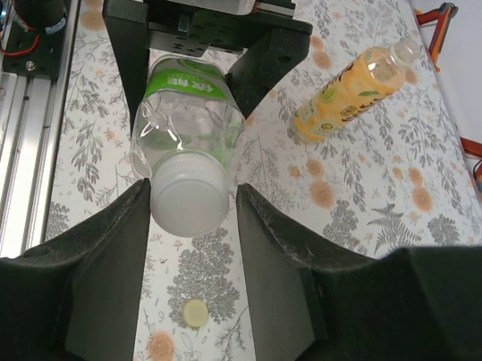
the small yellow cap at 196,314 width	1.2 inches
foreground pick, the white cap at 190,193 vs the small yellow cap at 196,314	the white cap
